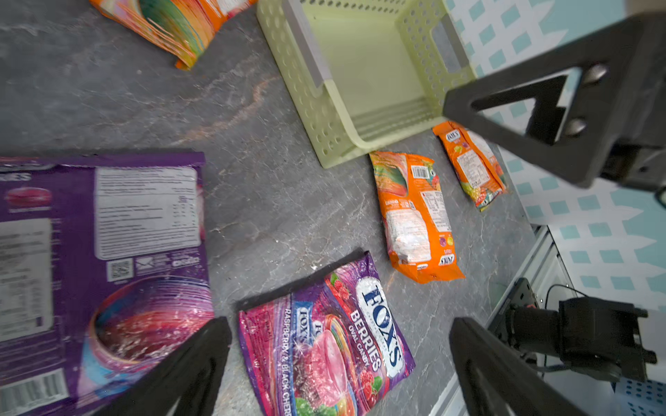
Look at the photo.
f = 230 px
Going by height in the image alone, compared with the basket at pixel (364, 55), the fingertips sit lower.
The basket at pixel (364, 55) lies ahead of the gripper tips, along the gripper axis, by 14.0 in.
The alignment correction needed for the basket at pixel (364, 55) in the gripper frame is 1.7 in to the right and 4.5 in up.
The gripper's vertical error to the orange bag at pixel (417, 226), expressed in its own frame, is 2.9 in down.
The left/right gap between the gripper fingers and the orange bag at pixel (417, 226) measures 4.1 in to the right.
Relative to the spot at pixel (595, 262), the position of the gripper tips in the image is lower.
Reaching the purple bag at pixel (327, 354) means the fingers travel 0.3 in to the left, 4.7 in down and 2.5 in forward.
